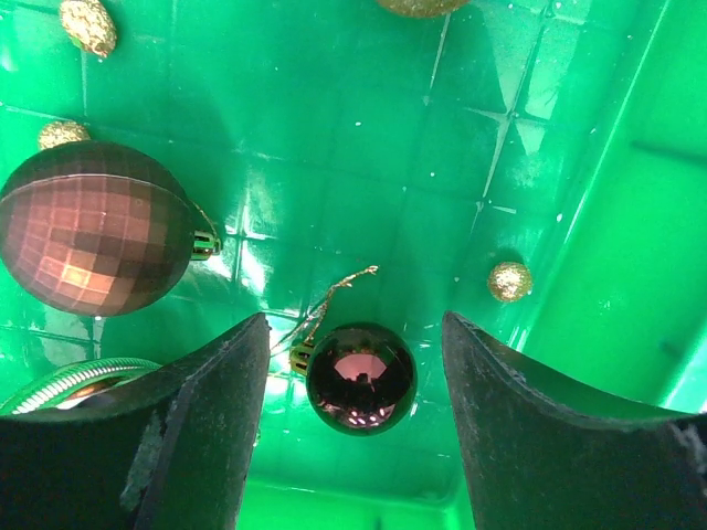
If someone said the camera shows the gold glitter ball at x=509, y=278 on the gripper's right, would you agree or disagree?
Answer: agree
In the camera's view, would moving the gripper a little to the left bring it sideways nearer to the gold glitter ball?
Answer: no
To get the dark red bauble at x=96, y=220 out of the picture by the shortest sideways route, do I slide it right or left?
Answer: left
